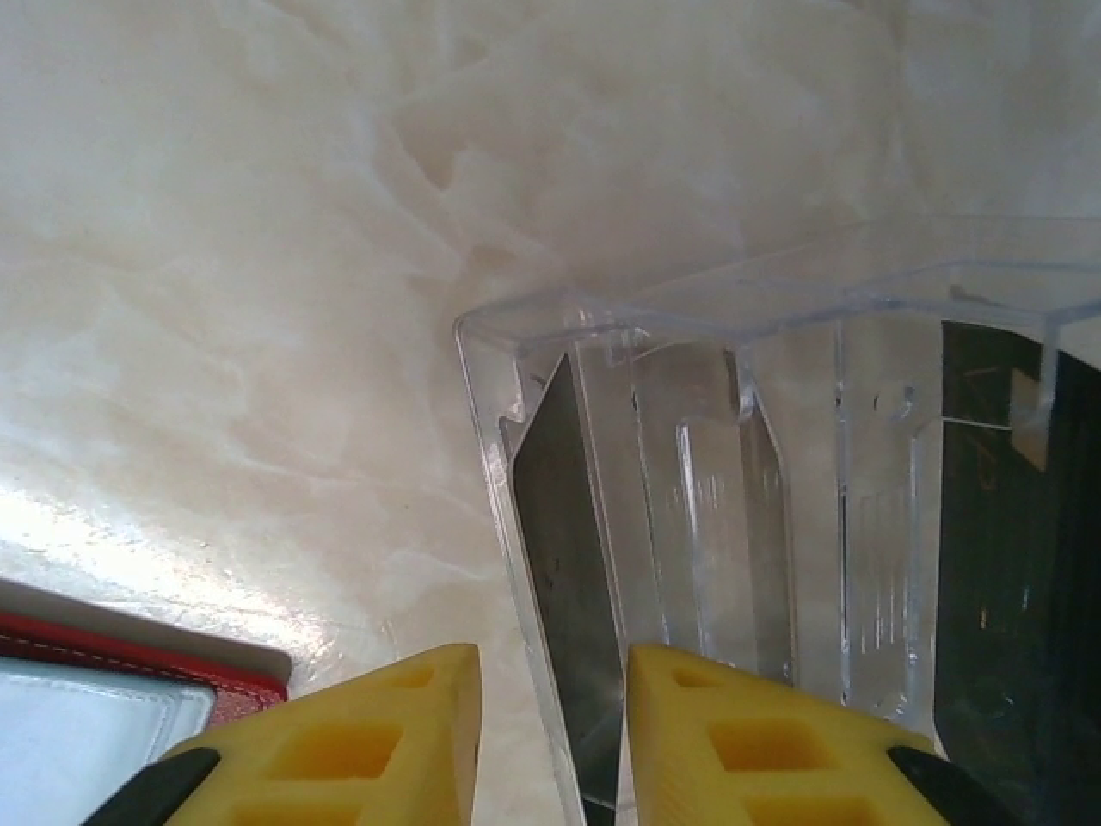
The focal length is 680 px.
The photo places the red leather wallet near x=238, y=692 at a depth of 0.134 m.
